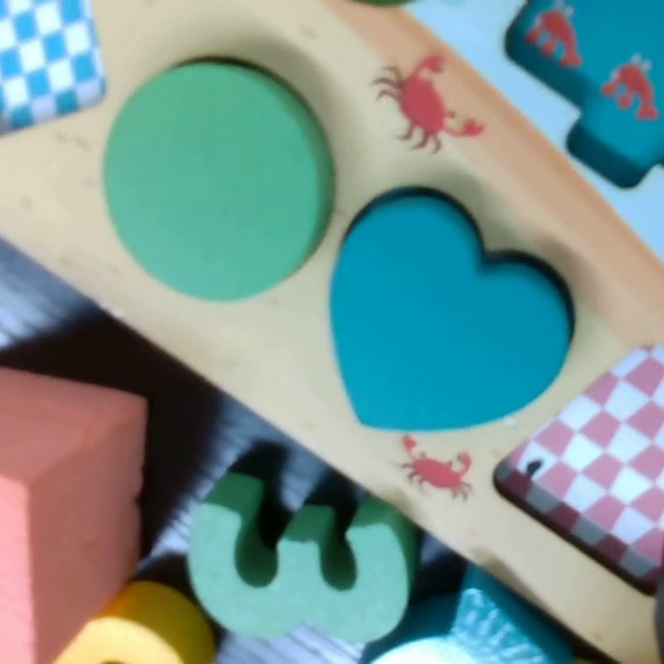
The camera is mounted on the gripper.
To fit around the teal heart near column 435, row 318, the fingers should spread 2.7 centimeters.
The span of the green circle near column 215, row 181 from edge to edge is 2.6 centimeters.
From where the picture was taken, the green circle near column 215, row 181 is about 9.3 centimeters away.
